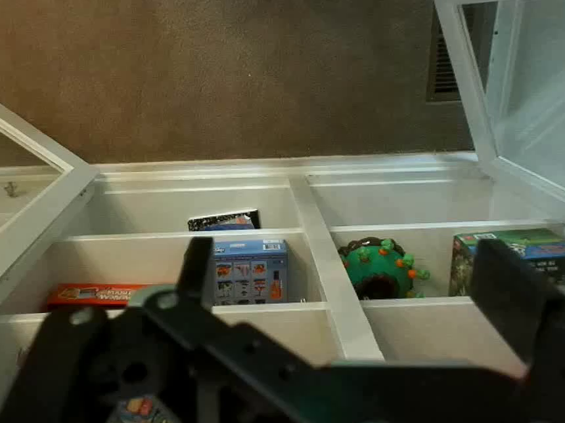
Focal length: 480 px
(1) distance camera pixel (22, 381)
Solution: 3.4 in
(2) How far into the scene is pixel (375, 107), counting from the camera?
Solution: 50.0 in
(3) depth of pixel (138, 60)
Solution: 46.1 in
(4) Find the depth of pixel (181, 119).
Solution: 48.7 in
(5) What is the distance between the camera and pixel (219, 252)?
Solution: 36.1 in
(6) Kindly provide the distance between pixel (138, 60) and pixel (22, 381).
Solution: 47.2 in
